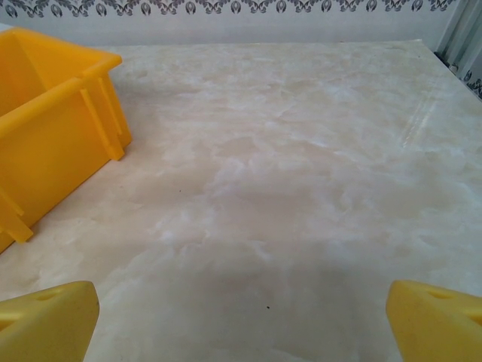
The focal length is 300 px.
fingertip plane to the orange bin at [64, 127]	4.9 in
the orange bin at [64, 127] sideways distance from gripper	left by 4.6 in
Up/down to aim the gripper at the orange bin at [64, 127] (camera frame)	up
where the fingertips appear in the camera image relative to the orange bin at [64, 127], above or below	below
